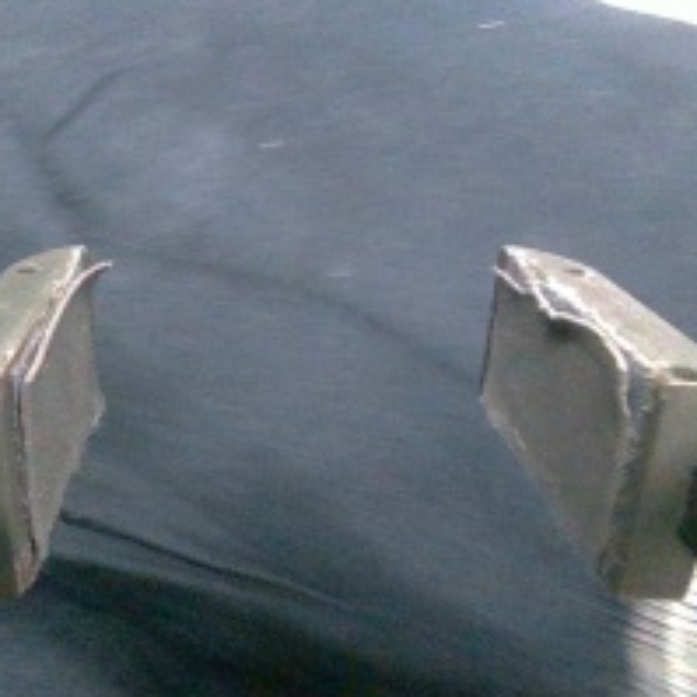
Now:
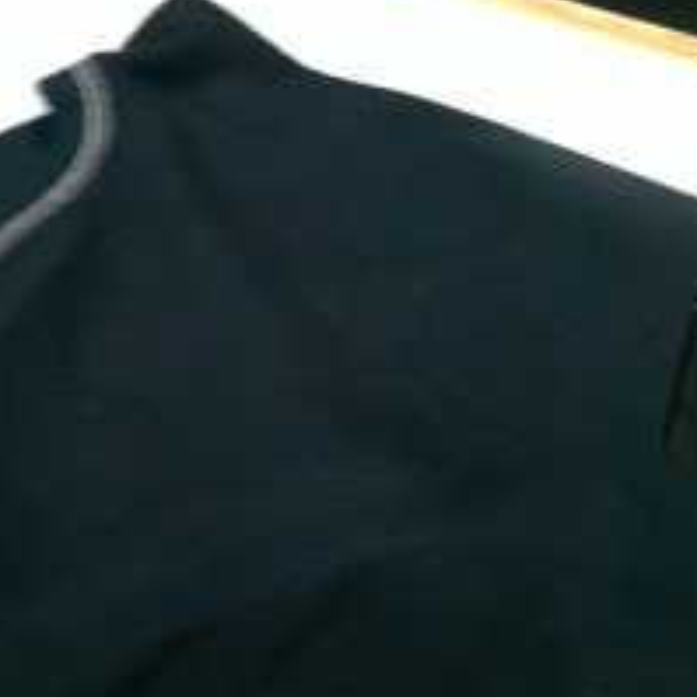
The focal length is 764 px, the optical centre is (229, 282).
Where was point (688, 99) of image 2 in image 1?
out of view
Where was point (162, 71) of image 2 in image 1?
out of view
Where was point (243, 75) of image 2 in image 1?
out of view
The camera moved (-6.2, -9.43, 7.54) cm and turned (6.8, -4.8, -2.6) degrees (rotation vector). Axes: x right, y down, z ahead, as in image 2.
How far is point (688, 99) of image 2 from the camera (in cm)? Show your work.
In image 1: out of view, so can't triangulate
Depth ~ 35.8 cm
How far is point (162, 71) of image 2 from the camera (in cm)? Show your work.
In image 1: out of view, so can't triangulate
Depth ~ 32.6 cm
